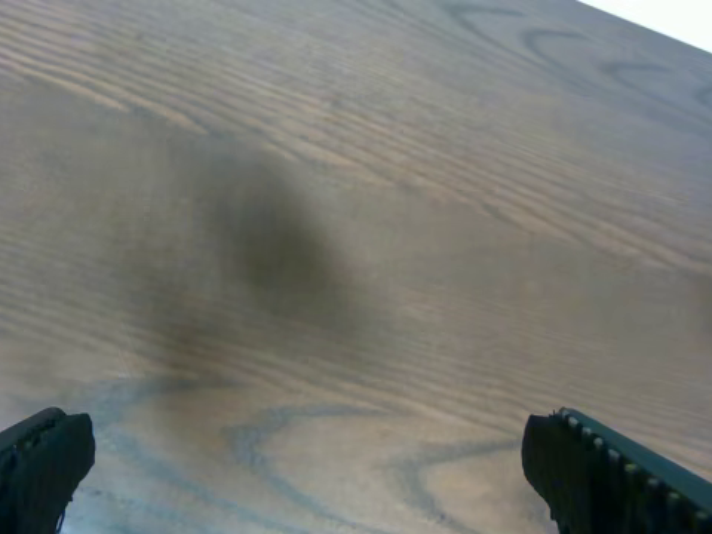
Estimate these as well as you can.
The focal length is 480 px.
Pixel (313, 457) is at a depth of 12.0 inches.
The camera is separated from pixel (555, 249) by 17.3 inches.
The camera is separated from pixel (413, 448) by 13.0 inches.
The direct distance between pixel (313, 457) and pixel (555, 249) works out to 11.0 inches.
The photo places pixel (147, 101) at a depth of 14.2 inches.
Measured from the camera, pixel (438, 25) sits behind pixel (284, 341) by 7.2 inches.
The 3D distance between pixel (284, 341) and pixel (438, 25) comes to 14.8 inches.
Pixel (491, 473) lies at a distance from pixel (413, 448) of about 2.4 inches.
